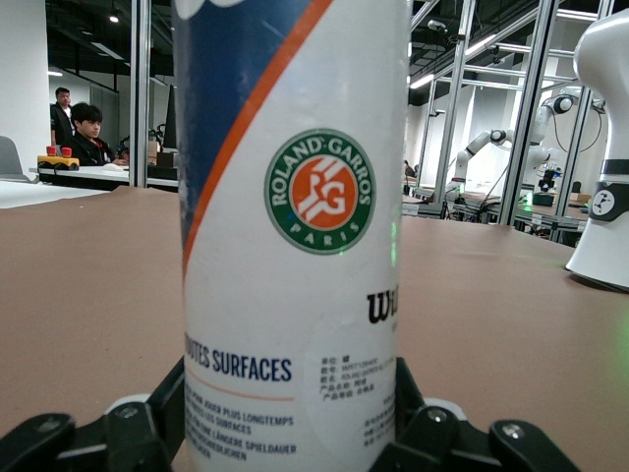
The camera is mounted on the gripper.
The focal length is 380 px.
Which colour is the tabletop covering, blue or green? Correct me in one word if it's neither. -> Brown
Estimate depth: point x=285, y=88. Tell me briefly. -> Roughly 0.096 m.
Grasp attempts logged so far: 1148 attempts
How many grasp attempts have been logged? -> 1148 attempts
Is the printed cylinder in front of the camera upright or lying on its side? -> It's upright.
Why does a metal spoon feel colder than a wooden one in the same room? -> Metal conducts heat away from your hand faster than wood does.
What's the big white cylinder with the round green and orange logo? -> It looks like a Roland-Garros tennis ball can.
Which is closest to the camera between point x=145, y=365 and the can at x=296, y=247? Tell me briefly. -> It looks like the can at x=296, y=247 is nearer.
